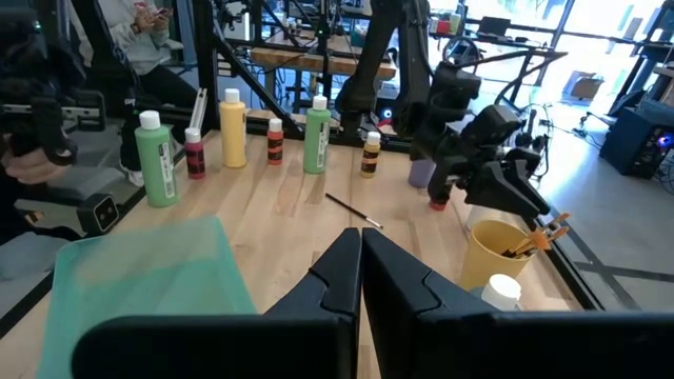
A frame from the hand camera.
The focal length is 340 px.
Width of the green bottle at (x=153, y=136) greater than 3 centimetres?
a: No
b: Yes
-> b
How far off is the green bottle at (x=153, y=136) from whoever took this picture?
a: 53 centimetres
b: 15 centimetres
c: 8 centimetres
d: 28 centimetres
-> a
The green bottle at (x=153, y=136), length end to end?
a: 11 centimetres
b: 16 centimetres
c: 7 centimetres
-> b
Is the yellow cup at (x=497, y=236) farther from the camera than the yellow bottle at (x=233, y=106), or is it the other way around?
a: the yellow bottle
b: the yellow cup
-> a
